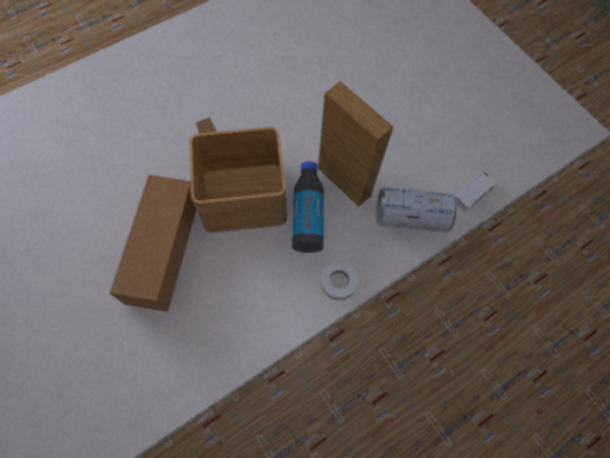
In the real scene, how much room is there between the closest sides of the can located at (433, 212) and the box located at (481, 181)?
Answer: 0.7 inches.
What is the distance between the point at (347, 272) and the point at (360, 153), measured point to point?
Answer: 7.7 inches.
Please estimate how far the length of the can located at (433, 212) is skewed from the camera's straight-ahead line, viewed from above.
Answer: 87 deg.
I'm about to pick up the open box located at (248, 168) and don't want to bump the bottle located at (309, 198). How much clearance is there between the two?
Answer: 0.4 inches.
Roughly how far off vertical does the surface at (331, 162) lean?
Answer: 0 deg.
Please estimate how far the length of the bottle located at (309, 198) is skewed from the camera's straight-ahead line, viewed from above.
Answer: 2 deg.
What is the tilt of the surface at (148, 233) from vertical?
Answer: 90 deg.
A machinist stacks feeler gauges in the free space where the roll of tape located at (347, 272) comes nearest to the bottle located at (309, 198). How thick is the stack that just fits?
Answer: 1.1 inches.
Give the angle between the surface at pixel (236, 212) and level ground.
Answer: 90 deg.
